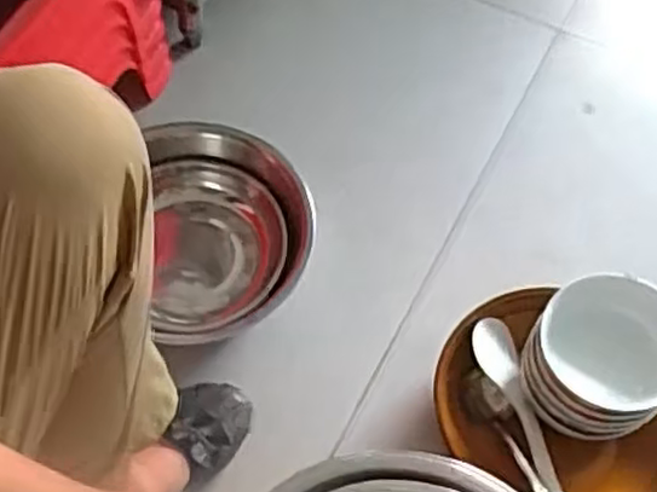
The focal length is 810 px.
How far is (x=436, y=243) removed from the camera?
93.3cm

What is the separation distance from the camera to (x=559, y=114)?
1068 mm

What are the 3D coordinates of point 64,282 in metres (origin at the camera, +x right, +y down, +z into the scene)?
(-0.150, 0.021, 0.450)

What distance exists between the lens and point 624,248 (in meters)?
0.942

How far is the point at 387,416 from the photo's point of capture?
0.857 meters

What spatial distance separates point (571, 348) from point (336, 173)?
1.558 ft

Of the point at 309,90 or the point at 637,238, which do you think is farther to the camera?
the point at 309,90

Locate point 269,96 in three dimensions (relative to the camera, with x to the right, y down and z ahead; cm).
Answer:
(-8.4, -20.4, 114.5)

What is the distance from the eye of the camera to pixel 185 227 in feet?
3.103

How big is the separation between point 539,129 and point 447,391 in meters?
0.401

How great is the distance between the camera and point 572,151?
3.390ft

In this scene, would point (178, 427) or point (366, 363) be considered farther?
point (366, 363)

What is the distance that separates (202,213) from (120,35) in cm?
21.3

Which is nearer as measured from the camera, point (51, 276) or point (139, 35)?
point (51, 276)

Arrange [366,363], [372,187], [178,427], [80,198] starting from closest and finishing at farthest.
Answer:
[80,198]
[178,427]
[366,363]
[372,187]

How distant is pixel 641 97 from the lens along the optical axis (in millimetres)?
1065

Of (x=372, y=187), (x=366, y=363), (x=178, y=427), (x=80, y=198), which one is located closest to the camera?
(x=80, y=198)

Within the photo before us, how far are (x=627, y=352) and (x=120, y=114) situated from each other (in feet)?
1.618

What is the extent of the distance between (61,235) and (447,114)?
0.760m

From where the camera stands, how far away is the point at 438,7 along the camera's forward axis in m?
1.184

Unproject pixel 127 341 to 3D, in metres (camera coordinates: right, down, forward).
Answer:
(-0.132, 0.063, 0.518)

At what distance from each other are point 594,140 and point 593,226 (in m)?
0.131

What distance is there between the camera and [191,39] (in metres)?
1.066
